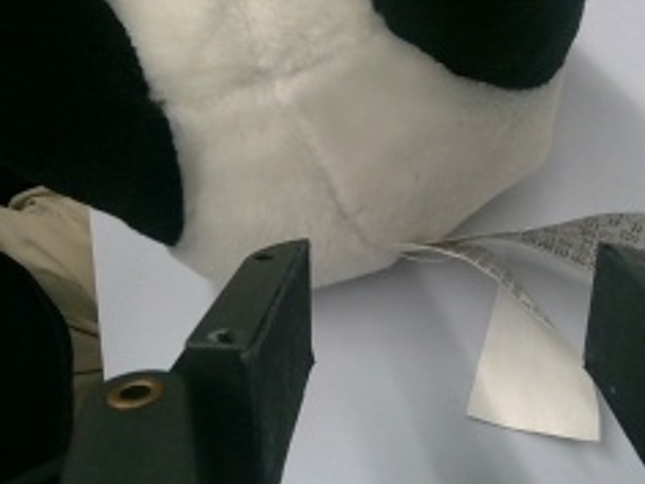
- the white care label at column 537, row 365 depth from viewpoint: 15.4 centimetres.
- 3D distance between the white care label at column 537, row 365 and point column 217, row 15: 11.7 centimetres.
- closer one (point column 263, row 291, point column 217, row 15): Point column 263, row 291.
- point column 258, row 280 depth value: 9.1 centimetres.
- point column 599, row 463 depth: 13.6 centimetres.
